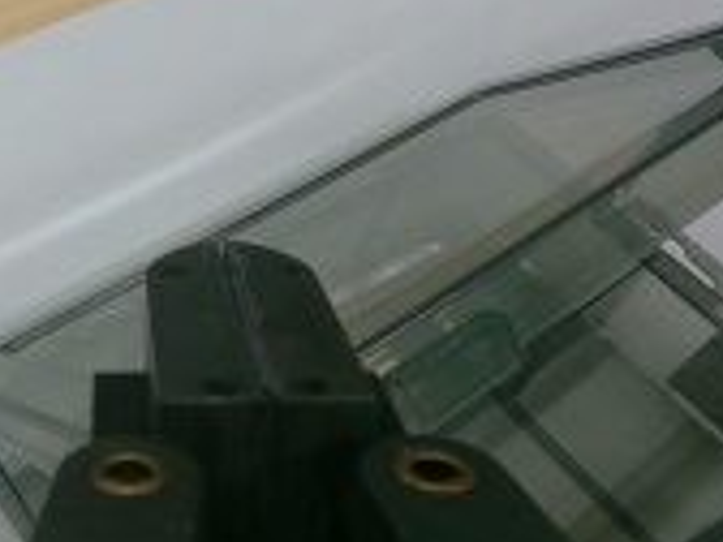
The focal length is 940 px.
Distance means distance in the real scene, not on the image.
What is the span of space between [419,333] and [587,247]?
3.4 cm

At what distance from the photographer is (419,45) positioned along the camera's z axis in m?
0.40

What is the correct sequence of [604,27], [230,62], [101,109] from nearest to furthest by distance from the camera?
[101,109] < [230,62] < [604,27]

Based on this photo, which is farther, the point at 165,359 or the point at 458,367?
the point at 458,367

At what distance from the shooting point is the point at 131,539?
0.06m

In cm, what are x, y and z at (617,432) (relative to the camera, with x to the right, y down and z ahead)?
(7.3, 4.8, 30.2)

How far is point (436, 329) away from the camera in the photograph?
0.13 m

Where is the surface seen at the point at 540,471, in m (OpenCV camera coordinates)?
(0.049, 0.057, 0.286)

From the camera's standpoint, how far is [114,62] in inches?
13.90

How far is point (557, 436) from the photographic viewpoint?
29.6 centimetres

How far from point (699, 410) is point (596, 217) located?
0.17 meters

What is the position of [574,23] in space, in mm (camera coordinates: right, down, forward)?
(88, -107, 430)

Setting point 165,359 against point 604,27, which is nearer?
point 165,359

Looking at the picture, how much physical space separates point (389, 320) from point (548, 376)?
0.599 ft

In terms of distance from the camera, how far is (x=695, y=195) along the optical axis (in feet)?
0.55

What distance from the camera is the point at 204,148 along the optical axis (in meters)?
0.34

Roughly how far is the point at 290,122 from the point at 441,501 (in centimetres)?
29.6

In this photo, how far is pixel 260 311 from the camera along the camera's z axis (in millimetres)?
97

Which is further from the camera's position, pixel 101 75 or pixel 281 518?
pixel 101 75

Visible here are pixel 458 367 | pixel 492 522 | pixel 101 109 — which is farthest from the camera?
pixel 101 109

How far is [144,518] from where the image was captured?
66 millimetres

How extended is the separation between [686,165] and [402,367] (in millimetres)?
65

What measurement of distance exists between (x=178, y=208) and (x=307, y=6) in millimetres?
127
